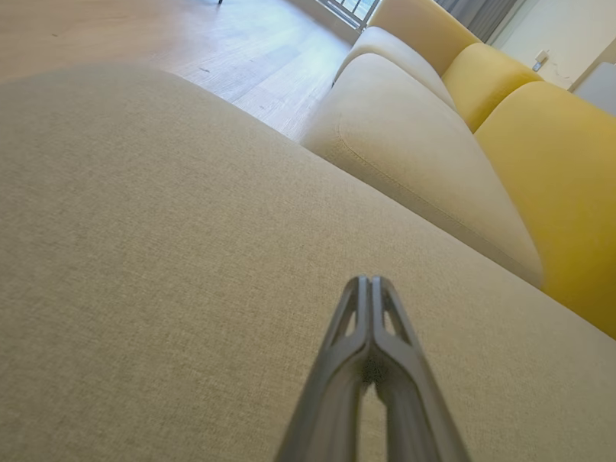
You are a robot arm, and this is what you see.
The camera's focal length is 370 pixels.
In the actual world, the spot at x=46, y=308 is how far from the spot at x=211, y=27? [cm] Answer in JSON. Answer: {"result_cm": 189.3}
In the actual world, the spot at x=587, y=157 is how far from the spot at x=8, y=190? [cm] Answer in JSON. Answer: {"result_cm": 110.1}
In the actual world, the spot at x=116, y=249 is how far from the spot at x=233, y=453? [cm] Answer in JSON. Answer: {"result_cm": 12.7}
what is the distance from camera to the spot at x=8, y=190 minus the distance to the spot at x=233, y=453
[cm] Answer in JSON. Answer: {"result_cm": 5.3}
